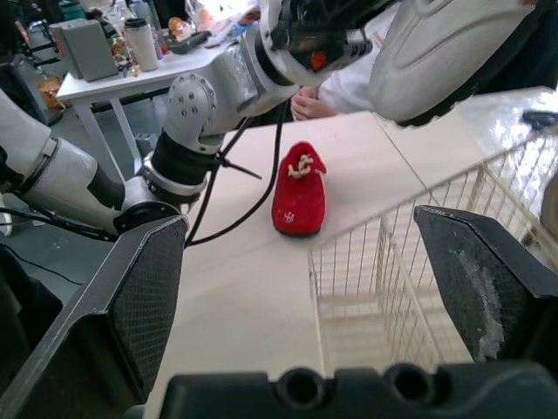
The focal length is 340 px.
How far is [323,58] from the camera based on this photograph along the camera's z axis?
23.2cm

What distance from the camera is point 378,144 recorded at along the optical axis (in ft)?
2.001

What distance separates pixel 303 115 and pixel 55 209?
57.8 cm

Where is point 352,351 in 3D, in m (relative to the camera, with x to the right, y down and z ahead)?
(0.071, 0.141, 0.333)

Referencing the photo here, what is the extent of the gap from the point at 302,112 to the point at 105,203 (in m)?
0.543

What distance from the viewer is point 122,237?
0.077 m

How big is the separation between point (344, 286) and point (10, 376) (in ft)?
1.039

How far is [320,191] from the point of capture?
1.536 ft

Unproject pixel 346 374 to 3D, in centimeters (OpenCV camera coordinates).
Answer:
(1.0, 2.5, 5.1)

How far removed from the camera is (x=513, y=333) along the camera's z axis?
0.203ft

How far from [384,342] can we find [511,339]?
30.2cm

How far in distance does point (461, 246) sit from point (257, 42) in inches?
9.05

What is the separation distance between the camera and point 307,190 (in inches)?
18.32

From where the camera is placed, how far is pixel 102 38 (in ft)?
3.429

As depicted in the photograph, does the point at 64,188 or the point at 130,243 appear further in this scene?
the point at 64,188

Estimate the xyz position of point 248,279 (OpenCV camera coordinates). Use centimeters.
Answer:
(-3.9, 8.6, 41.0)

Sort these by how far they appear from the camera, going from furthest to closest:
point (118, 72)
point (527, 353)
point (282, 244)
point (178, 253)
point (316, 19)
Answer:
point (118, 72)
point (282, 244)
point (316, 19)
point (178, 253)
point (527, 353)

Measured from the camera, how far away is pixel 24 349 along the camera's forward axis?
280 millimetres

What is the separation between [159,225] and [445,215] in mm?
74

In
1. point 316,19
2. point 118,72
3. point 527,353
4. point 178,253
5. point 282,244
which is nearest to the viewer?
point 527,353

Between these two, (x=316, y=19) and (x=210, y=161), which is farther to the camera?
(x=210, y=161)

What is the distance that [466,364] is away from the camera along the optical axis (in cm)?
4.9

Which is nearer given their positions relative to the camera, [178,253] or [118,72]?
[178,253]
